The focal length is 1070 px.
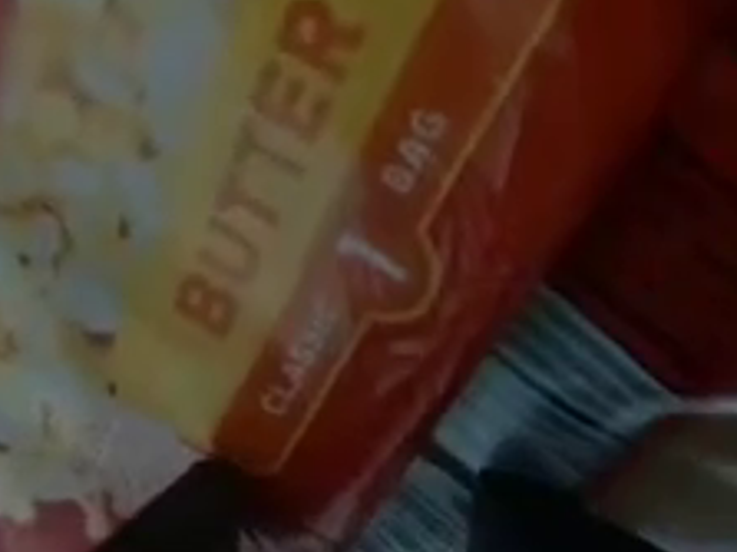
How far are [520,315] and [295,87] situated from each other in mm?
29

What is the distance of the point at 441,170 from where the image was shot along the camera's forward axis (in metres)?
0.086

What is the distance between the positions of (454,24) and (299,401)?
39 millimetres

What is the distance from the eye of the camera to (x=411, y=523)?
11.0cm

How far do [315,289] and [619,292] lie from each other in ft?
0.086

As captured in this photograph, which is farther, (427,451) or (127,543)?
(427,451)

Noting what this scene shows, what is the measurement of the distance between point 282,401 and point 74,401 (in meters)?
0.027

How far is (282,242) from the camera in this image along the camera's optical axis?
0.095 m

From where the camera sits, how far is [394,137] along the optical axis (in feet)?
0.284

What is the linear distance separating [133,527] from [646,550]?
0.131 feet

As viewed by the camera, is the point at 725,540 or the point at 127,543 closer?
the point at 127,543

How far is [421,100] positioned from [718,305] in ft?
0.101

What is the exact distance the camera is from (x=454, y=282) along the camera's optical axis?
9.0cm

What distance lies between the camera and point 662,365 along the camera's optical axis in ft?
0.315

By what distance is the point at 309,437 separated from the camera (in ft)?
0.337

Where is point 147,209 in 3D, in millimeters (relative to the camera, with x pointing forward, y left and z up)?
(99, 21, 6)

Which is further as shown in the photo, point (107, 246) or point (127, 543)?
point (107, 246)

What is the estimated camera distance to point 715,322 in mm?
93

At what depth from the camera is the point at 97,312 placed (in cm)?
10.7

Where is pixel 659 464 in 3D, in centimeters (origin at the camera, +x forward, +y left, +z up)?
(10.0, -2.6, -1.7)

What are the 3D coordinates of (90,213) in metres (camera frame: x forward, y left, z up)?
(0.102, 0.027, 0.006)
